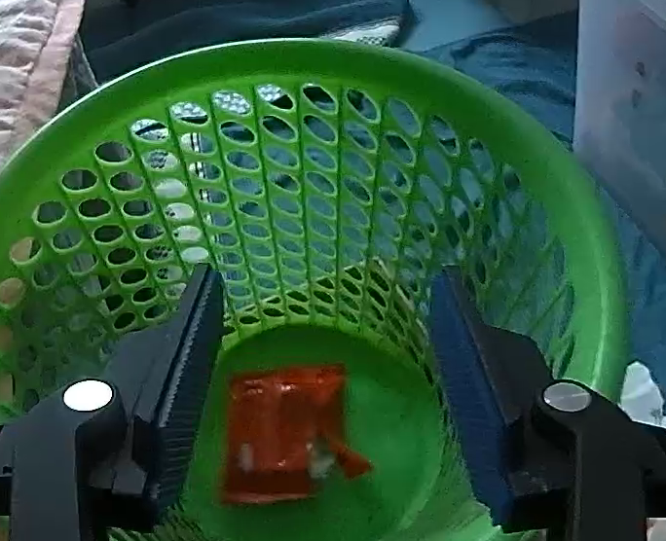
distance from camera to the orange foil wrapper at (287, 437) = 410 mm
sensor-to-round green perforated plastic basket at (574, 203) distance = 232 mm
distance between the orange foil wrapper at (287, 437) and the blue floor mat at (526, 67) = 576 mm
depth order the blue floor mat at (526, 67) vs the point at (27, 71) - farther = the blue floor mat at (526, 67)
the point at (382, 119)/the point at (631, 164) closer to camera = the point at (382, 119)
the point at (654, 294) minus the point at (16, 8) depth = 126 mm
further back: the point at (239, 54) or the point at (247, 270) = the point at (247, 270)
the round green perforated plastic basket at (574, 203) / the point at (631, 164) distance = 368 mm
